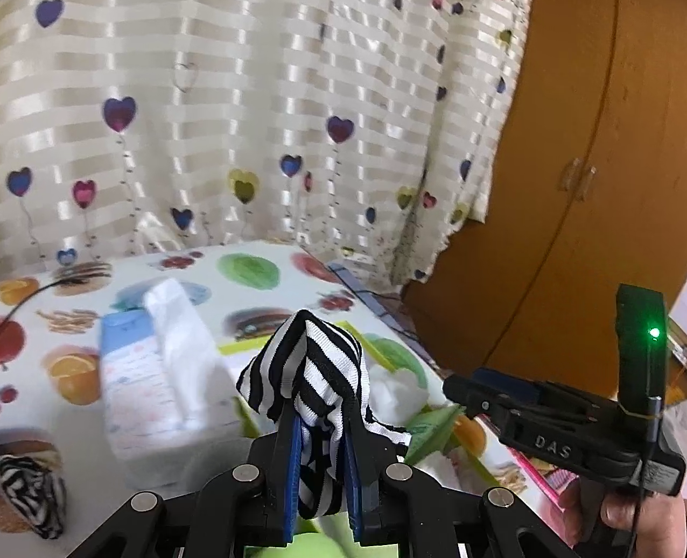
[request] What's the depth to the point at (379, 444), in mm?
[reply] 88
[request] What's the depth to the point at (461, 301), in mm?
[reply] 1032
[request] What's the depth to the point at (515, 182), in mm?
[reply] 852
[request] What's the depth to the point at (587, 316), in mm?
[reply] 727
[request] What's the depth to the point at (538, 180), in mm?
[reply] 796
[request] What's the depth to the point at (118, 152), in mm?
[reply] 444
